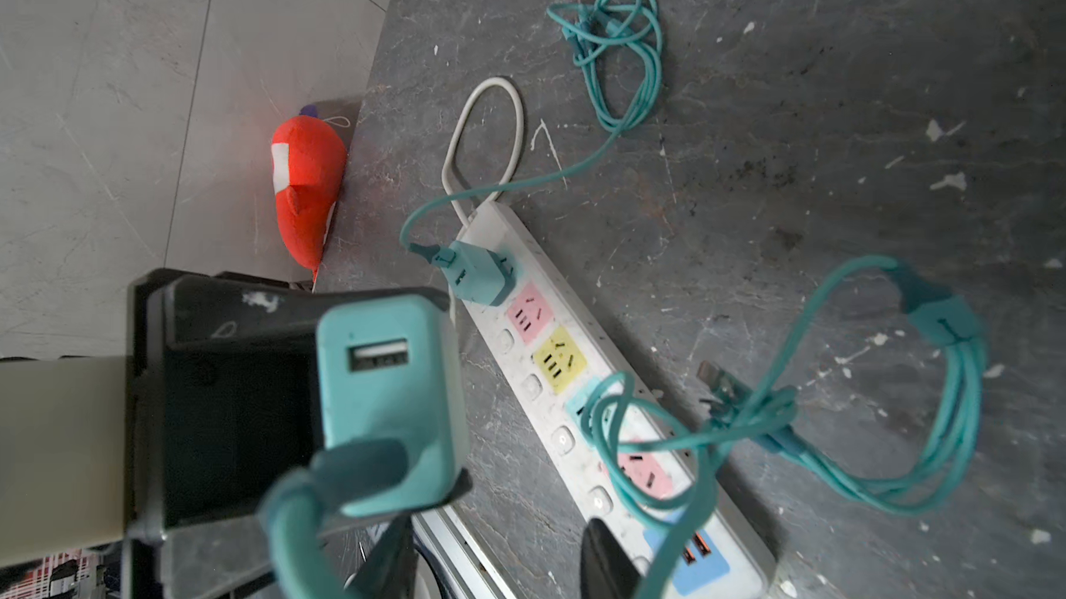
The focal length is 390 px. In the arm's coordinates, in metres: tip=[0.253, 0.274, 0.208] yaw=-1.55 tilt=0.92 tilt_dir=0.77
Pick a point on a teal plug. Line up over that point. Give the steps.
Teal plug: at (385, 383)
Spot straight below the gripper: (709, 435)
Gap right in the image ≈ -0.002 m
Gap up in the image ≈ 0.034 m
Image right, in the arm's axes = (cos(yaw), sin(yaw)) = (cos(-1.55), sin(-1.55)) = (0.021, -1.000)
Image up, in the arm's axes = (-sin(yaw), cos(yaw)) = (1.000, 0.021)
Move = gap right · image right + gap up · image up = -0.002 · (0.021, -1.000) + 0.034 · (1.000, 0.021) = (0.034, 0.003) m
Target = tip + move = (0.253, 0.274) + (0.034, 0.003) = (0.287, 0.277) m
Distance to move = √(0.034² + 0.003²) = 0.034 m
Lined up before moving (within 0.02 m)? 0.034 ≥ 0.02, so no
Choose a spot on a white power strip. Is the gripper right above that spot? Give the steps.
White power strip: at (569, 383)
Spot straight below the gripper: (709, 435)
Gap right in the image ≈ -0.078 m
Gap up in the image ≈ 0.030 m
Image right, in the arm's axes = (cos(yaw), sin(yaw)) = (cos(-1.55), sin(-1.55)) = (0.021, -1.000)
Image up, in the arm's axes = (-sin(yaw), cos(yaw)) = (1.000, 0.021)
Move = gap right · image right + gap up · image up = -0.078 · (0.021, -1.000) + 0.030 · (1.000, 0.021) = (0.028, 0.079) m
Target = tip + move = (0.253, 0.274) + (0.028, 0.079) = (0.281, 0.353) m
Distance to move = √(0.028² + 0.079²) = 0.084 m
Lined up (within 0.02 m)? 0.084 ≥ 0.02, so no
